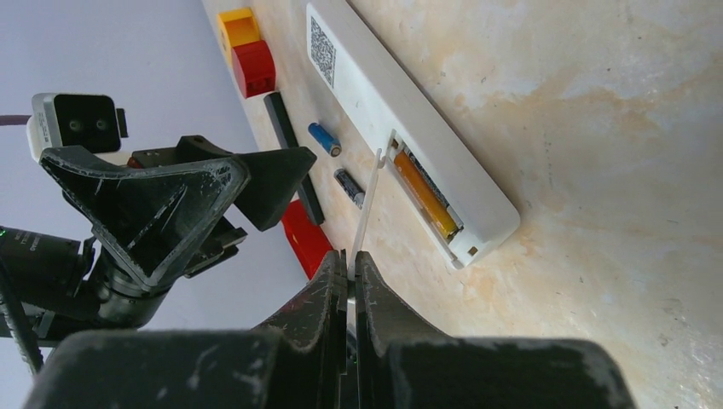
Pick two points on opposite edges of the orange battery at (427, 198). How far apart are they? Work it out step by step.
Physical size ≈ 4.3 cm
Endpoints: (397, 154), (452, 234)
Size in pixels = √((452 − 397)² + (234 − 154)²) = 97 px
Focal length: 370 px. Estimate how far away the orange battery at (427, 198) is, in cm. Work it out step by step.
Depth = focal length × physical size / size in pixels = 370 × 4.3 / 97 = 16.4 cm
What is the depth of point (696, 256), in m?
0.090
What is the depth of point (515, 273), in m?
0.154
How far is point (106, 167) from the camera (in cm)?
20.8
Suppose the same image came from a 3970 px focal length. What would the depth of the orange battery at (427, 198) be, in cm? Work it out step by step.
Depth = focal length × physical size / size in pixels = 3970 × 4.3 / 97 = 176.0 cm
